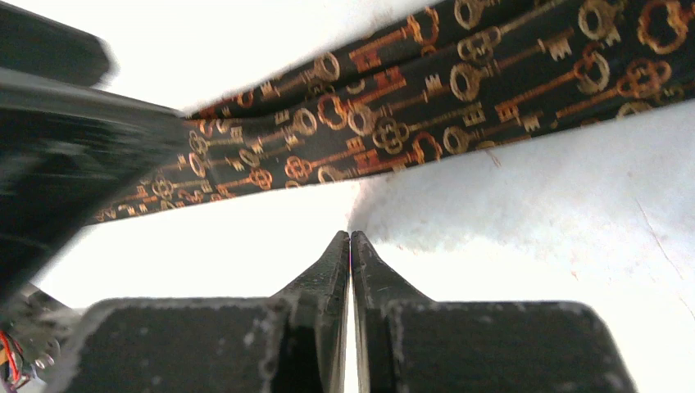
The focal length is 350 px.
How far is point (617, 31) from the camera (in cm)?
8.8
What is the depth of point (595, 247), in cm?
12.3
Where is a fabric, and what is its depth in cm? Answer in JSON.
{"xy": [486, 74], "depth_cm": 10.3}
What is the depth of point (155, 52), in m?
0.151
